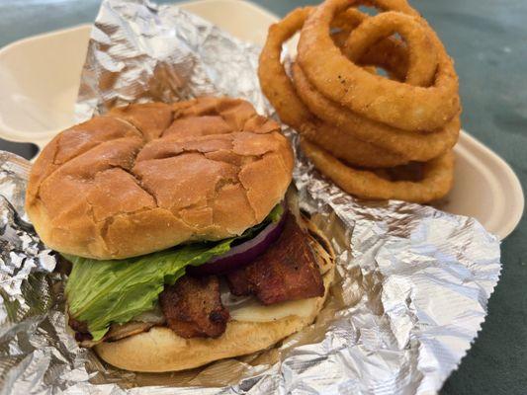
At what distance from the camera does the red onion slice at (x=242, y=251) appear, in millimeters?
319 millimeters

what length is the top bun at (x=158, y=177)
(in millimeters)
113 millimeters

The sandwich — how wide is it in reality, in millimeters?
121 millimeters

